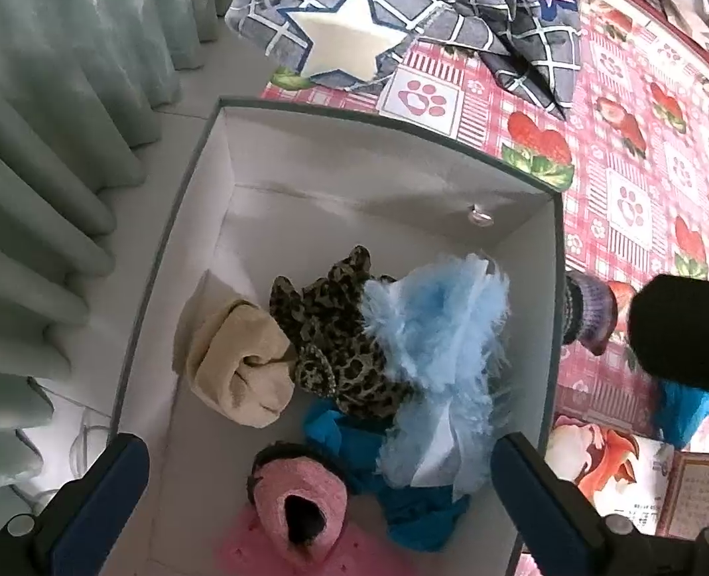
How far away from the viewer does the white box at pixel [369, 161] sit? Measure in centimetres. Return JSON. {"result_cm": 24.4}
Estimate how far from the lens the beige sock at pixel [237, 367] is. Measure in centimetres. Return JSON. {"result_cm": 20.4}
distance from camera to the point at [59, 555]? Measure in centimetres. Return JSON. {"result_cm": 4.8}
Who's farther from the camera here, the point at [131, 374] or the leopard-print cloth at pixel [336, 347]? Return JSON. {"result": "leopard-print cloth at pixel [336, 347]"}
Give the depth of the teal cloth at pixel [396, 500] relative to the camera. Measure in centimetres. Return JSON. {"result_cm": 23.4}
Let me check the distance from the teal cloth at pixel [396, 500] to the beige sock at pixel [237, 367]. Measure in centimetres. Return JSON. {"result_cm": 13.2}
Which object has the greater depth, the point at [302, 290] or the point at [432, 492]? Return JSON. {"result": "point at [302, 290]"}
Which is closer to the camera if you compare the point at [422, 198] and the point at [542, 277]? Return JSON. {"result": "point at [542, 277]"}
